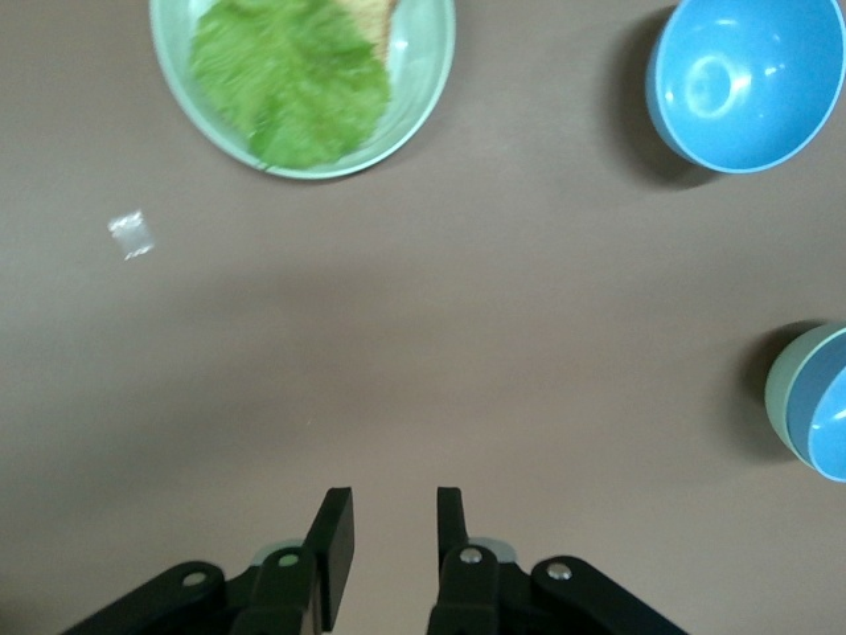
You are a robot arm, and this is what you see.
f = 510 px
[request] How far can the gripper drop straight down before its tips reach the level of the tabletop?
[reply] 10.3 inches.
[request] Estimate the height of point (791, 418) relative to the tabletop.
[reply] 2.3 inches.
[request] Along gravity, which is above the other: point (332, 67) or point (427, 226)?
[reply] Point (332, 67).
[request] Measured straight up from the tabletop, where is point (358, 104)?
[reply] 1.4 inches.
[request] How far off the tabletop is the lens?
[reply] 16.1 inches.
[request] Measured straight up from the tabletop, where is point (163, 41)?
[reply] 1.0 inches.
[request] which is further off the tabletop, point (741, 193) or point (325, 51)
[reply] Point (325, 51).
